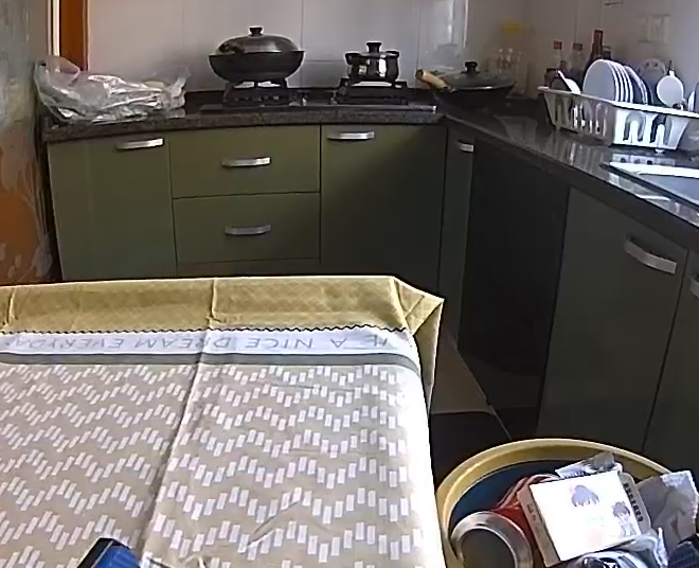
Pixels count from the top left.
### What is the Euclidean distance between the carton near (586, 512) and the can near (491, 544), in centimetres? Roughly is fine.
Looks like 7 cm.

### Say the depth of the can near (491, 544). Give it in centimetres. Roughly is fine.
I'd say 40 cm.

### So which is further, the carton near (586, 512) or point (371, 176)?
That's point (371, 176).

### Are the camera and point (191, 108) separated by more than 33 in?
yes

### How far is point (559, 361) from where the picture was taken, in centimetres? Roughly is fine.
It's 126 cm away.

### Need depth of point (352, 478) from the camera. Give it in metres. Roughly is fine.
Maybe 0.42 m.

